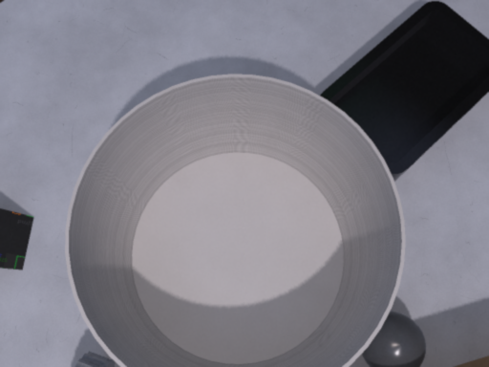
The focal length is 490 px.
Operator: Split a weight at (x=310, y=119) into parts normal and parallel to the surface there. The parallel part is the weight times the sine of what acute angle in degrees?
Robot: 85
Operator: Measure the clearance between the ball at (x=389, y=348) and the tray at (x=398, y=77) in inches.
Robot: 4
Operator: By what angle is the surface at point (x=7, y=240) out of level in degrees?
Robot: 52
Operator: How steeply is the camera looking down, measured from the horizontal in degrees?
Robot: 73
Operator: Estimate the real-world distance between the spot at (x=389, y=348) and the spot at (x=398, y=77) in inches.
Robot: 8
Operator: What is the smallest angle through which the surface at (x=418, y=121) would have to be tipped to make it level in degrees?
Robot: 0
